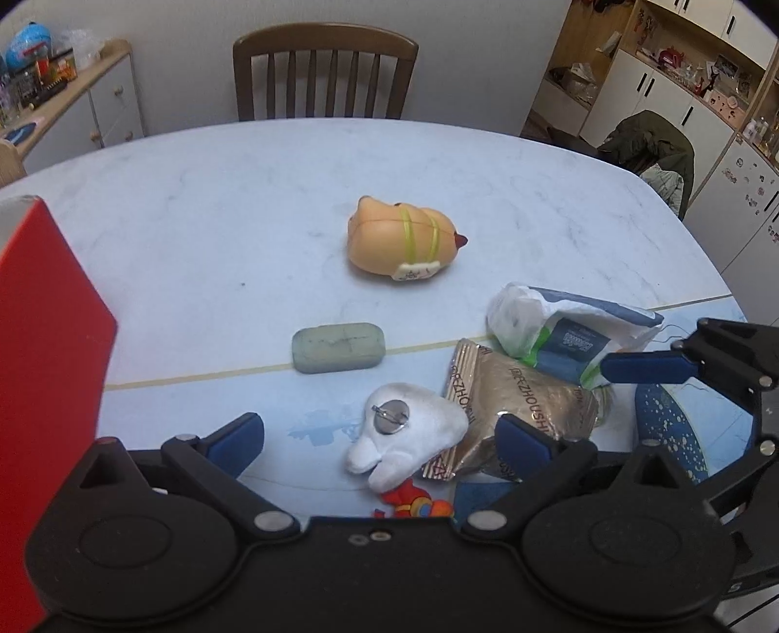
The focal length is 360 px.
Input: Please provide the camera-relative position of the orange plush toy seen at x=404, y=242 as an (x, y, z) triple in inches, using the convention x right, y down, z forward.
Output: (0.5, -1.9, 7.8)
